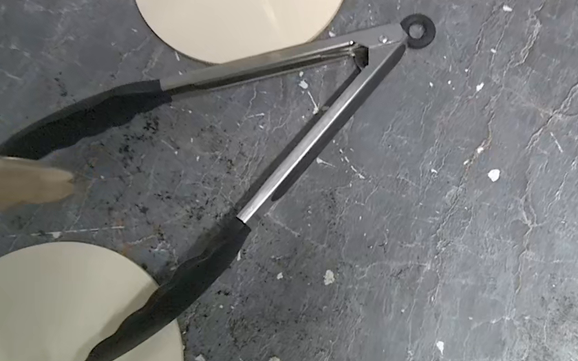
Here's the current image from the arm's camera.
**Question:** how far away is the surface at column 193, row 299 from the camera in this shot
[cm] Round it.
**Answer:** Roughly 27 cm

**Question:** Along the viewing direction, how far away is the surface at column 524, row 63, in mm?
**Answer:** Roughly 268 mm

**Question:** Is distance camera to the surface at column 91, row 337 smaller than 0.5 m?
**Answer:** Yes

